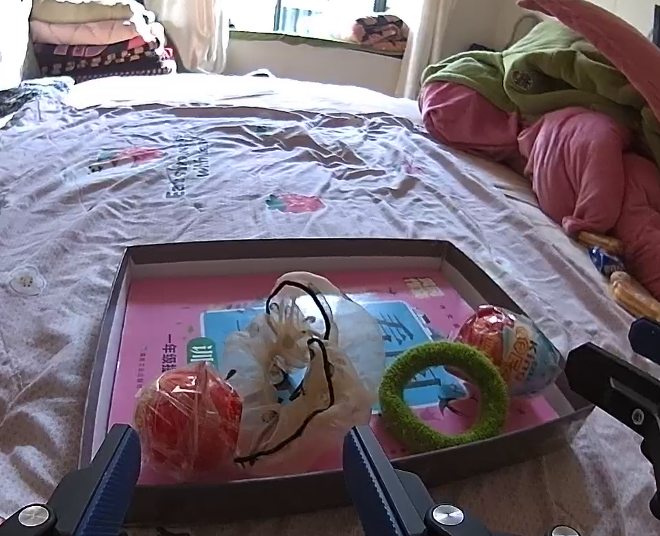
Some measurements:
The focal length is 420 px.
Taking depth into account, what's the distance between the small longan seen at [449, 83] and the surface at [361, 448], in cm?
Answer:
Not in frame.
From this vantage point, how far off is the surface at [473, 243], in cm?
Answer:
48.7
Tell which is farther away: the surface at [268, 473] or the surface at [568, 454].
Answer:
surface at [568, 454]
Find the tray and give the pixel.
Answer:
[280, 494]
